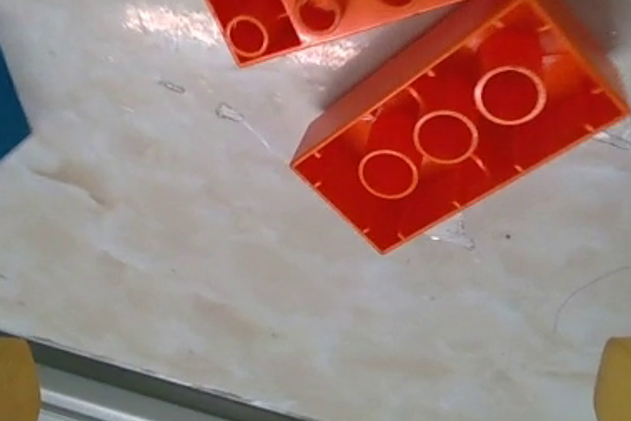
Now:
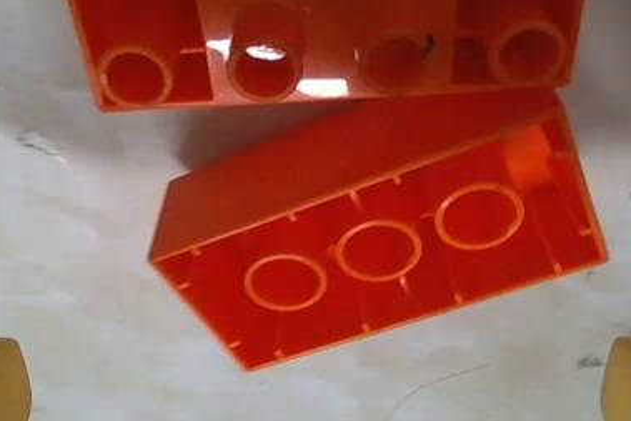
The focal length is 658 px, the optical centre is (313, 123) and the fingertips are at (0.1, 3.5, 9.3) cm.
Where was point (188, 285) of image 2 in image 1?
[321, 183]
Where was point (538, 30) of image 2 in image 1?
out of view
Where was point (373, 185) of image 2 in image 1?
[415, 81]
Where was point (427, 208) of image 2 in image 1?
[474, 98]
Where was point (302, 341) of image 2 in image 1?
[414, 223]
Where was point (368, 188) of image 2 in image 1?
[415, 85]
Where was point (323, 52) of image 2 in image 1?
out of view
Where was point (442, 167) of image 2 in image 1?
[464, 59]
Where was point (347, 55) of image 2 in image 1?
out of view
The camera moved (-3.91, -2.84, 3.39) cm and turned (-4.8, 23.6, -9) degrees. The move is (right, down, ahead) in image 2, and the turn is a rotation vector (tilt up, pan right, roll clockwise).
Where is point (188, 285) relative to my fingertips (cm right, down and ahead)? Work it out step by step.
In image 1: (321, 183)
Lens distortion: small
Without the rotation = (321, 183) rotated by (4.8, -23.6, 9) degrees = (30, 108)
Disparity in y = 108 − 285 = -177 px
Pixels from centre = 108 − 123 = -15 px
Depth = (focal length × move down − pixels from centre × move ahead) / disparity = (658 × (-2.84) − (-15) × 3.39) / (-177) = (-1868.72 − (-50.85)) / (-177) = -1817.87 / (-177) = 10.3 cm
Right of the camera = (x − centre x) × depth / focal length = (188 − 313) × 10.3 / 658 = -2.0 cm
Down from the camera = (y − centre y) × depth / focal length = (285 − 123) × 10.3 / 658 = 2.5 cm
From the fingertips = (right, down, depth) − fingertips = (-2.0, 2.5, 10.3) − (0.1, 3.5, 9.3) = (-2.1, -1.0, 1.0) cm
Is that point where the fingertips would close? maybe
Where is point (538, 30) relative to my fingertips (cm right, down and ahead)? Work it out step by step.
In image 1: out of view, so can't triangulate
Depth by eye ≈ 8.1 cm
Right of the camera = (x − centre x) × depth / focal length = (538 − 313) × 8.1 / 658 = 2.8 cm
Down from the camera = (y − centre y) × depth / focal length = (30 − 123) × 8.1 / 658 = -1.1 cm
From the fingertips = (right, down, depth) − fingertips = (2.8, -1.1, 8.1) − (0.1, 3.5, 9.3) = (2.7, -4.6, -1.2) cm
Is that point where the fingertips would close? no
